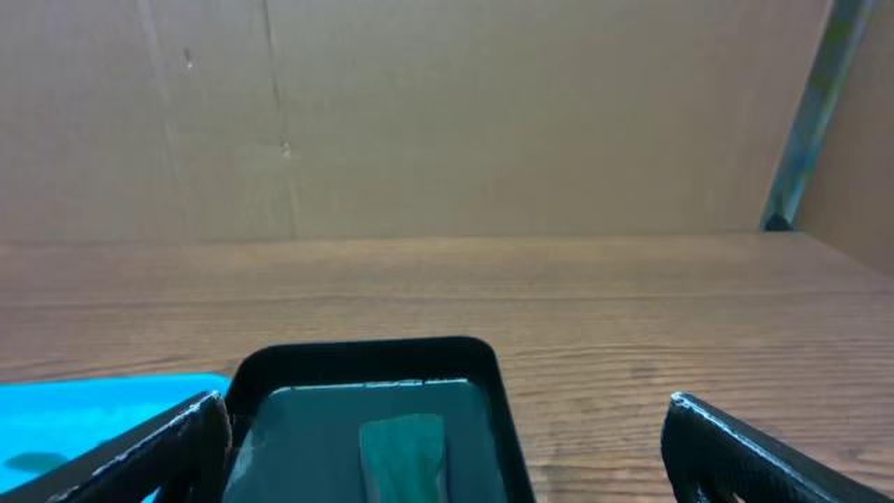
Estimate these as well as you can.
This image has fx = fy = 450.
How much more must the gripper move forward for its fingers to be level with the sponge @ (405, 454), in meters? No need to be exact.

0.12

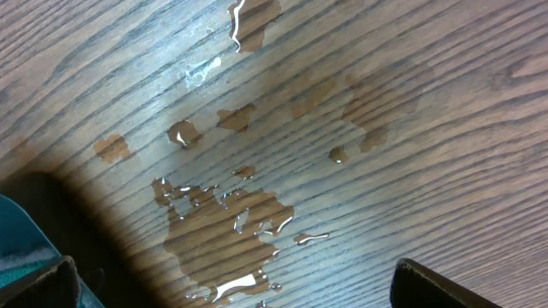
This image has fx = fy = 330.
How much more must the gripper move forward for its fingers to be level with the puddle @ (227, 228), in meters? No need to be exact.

0.09

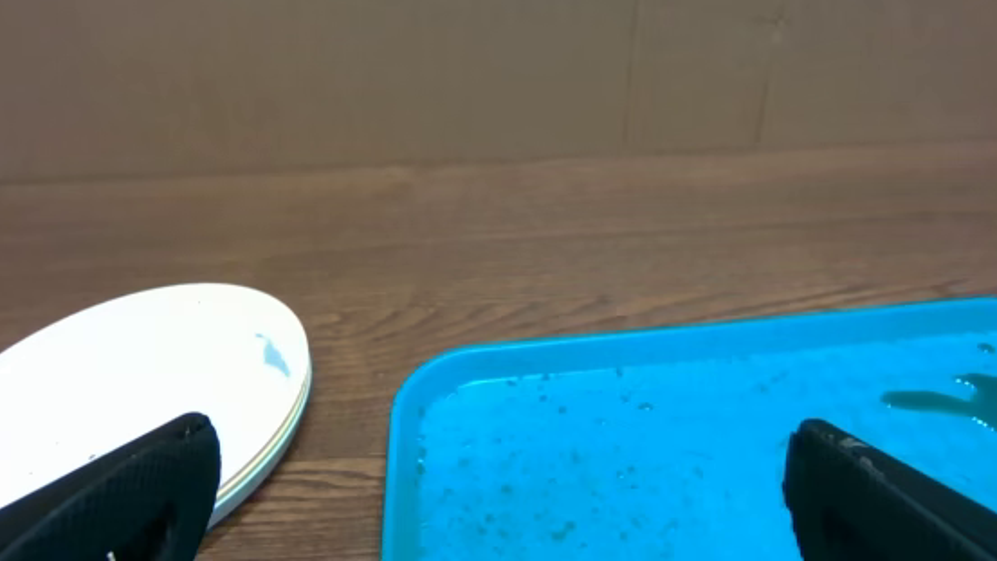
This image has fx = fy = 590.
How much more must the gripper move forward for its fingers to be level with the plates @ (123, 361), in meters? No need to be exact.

0.20

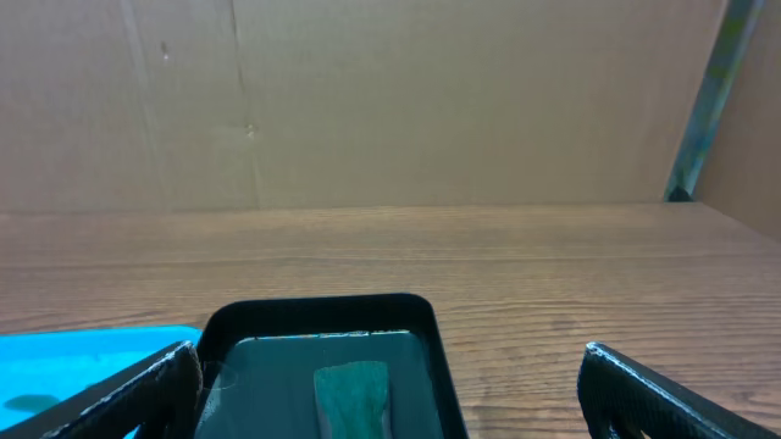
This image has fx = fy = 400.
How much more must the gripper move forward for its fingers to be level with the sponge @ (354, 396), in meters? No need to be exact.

0.12

